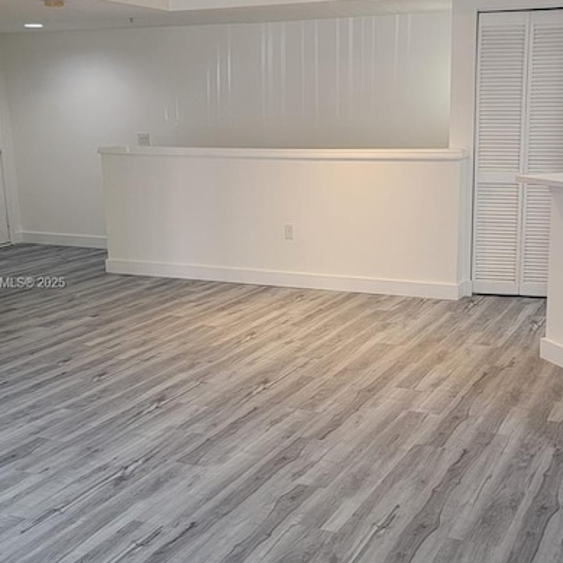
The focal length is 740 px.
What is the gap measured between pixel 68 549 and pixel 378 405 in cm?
160

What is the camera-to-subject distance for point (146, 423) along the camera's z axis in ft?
11.3

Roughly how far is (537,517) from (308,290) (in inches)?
143

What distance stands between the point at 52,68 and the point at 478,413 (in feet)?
20.4

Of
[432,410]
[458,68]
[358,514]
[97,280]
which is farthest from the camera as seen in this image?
[97,280]

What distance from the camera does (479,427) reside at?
324cm

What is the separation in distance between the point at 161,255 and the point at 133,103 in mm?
1858

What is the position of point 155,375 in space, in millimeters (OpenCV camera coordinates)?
(-672, 507, 4075)

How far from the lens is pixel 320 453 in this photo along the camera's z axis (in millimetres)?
3050

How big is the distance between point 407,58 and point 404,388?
11.3 feet

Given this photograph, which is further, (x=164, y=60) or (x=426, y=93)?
(x=164, y=60)

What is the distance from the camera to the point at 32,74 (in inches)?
316

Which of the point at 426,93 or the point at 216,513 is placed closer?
the point at 216,513

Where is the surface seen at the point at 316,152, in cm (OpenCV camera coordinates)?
(27, -100, 575)

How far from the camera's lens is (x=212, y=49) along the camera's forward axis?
7016 mm

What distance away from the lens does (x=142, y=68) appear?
24.3ft

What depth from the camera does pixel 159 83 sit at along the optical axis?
7.35 meters

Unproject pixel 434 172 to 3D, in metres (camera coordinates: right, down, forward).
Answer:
(1.12, -0.79, 5.35)

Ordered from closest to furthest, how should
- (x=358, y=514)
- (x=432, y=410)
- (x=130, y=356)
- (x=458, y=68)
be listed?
(x=358, y=514), (x=432, y=410), (x=130, y=356), (x=458, y=68)

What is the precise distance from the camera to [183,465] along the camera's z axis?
118 inches

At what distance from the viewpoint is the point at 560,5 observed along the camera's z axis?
4.93 m

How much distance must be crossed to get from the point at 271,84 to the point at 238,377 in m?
3.64

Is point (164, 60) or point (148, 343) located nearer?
point (148, 343)
